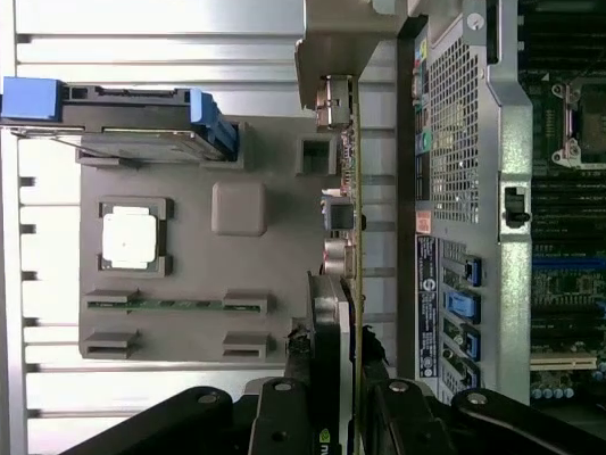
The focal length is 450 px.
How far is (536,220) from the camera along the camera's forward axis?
36.6 centimetres

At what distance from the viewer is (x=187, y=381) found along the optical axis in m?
0.39

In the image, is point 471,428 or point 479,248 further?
point 479,248

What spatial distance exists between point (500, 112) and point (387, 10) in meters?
0.21

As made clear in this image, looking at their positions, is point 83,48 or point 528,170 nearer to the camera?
point 528,170

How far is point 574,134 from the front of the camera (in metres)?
0.36

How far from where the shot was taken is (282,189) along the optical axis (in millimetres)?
379

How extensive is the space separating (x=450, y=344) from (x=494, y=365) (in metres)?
0.14

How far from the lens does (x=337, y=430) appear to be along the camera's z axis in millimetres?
131

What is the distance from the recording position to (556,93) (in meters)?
0.36

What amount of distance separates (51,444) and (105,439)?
0.39m

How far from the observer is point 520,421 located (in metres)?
0.09

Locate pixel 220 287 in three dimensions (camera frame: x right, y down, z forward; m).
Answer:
(-0.070, 0.050, 0.382)

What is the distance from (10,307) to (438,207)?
363mm

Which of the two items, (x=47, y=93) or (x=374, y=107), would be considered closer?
(x=47, y=93)

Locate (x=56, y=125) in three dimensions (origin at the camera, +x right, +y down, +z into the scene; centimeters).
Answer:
(-12.5, -5.2, 22.6)

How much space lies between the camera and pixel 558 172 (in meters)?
0.36
